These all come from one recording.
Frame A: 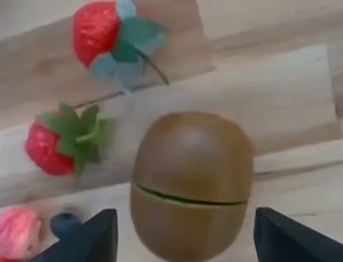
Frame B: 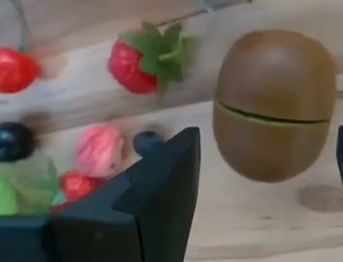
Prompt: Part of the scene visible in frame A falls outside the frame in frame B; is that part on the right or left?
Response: right

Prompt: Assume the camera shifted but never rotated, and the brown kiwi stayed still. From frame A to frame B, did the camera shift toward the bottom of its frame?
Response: yes

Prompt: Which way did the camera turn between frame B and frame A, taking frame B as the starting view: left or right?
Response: right

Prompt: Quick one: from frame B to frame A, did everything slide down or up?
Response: down

